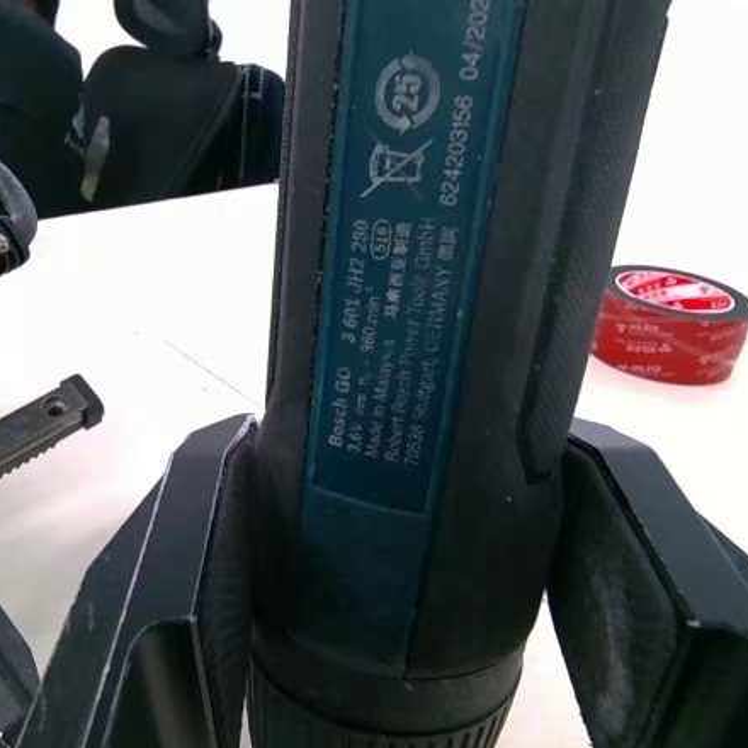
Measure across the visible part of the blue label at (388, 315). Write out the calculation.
True size ≈ 1.4 cm
Edge pixels: (322, 304), (468, 329)
Apparent size = √((468 - 322)² + (329 - 304)²) = 148 px
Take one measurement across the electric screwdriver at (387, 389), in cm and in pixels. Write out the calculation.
True size ≈ 3.2 cm
Edge pixels: (269, 380), (574, 405)
Apparent size = √((574 - 269)² + (405 - 380)²) = 306 px
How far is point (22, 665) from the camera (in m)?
0.125
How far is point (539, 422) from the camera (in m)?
0.066
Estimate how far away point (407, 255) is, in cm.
6.1
